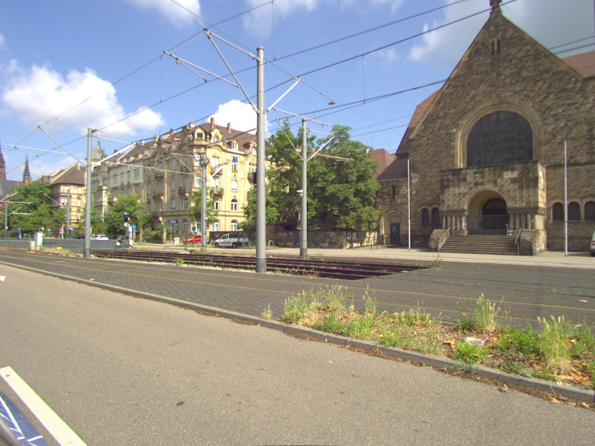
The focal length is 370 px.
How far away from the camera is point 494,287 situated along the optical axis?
28.3 feet

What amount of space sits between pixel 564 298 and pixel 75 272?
46.2 feet

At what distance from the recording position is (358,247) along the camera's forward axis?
1471 inches

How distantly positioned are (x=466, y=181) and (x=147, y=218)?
56.8m

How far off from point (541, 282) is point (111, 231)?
71.5m

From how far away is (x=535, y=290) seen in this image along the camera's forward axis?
844cm

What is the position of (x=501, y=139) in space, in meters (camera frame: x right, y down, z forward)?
(18.23, -7.26, 33.03)

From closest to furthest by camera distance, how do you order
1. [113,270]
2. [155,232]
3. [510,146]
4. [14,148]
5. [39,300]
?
[39,300] → [113,270] → [14,148] → [510,146] → [155,232]

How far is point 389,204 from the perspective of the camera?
129ft

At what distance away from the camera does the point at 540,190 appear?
27.9m

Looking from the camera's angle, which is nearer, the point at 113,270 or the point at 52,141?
the point at 113,270

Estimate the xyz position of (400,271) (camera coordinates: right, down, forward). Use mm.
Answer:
(3820, 1746, 13681)

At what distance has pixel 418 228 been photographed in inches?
1464

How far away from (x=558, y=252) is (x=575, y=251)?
1.16 m

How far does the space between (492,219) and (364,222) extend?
11.0 metres

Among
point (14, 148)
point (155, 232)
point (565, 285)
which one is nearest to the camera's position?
point (565, 285)

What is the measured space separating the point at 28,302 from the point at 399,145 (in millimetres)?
43856

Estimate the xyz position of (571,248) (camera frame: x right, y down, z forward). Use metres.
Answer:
(21.43, 1.93, 28.87)

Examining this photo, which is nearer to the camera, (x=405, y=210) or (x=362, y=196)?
(x=362, y=196)

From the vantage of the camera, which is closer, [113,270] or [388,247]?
[113,270]

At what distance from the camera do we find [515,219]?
28.8 meters

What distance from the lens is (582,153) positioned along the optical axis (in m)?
28.6

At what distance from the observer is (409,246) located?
31588 millimetres
